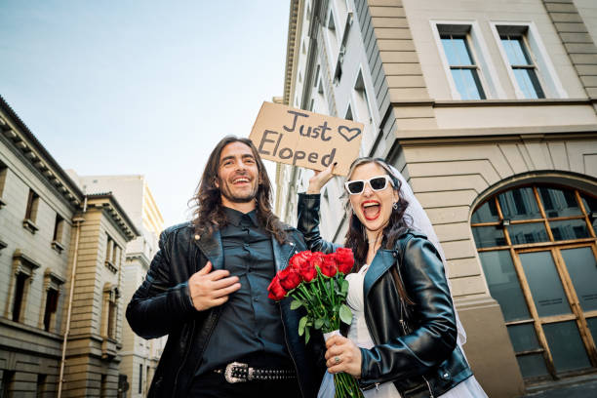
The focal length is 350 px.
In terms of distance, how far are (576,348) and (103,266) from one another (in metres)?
23.7

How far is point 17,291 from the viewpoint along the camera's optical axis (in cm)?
1499

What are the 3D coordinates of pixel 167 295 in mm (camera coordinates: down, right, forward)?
(509, -695, 1848)

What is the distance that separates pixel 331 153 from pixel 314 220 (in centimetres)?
73

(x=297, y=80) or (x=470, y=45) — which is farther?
(x=297, y=80)

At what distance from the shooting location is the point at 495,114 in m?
7.84

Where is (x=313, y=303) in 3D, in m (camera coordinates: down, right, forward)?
(0.53, 0.08, 1.76)

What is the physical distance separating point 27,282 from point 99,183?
3015 cm

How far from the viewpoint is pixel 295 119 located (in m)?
3.32

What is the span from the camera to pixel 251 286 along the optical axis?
2049 mm

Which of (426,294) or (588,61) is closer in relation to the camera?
(426,294)

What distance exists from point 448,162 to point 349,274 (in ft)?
18.8

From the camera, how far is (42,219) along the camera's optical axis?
16953 mm

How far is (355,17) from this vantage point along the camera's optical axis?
32.2 feet

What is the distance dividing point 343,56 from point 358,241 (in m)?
10.2

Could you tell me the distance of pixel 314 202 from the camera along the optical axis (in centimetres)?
285

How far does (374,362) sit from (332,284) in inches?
15.6

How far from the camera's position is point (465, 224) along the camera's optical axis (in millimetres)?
6754

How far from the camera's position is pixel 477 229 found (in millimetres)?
7234

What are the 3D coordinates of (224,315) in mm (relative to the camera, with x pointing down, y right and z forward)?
(649, -410, 1940)

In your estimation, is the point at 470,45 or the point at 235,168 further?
the point at 470,45

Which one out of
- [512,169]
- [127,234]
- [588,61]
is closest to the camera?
[512,169]

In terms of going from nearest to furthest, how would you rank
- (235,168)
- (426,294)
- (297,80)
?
(426,294)
(235,168)
(297,80)
